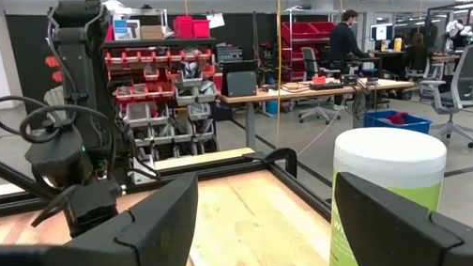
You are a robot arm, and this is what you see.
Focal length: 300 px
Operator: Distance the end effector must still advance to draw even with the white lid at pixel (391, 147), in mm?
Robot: ~179mm
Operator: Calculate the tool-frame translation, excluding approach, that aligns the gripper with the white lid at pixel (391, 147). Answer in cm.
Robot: 14.2cm to the right and 6.3cm down
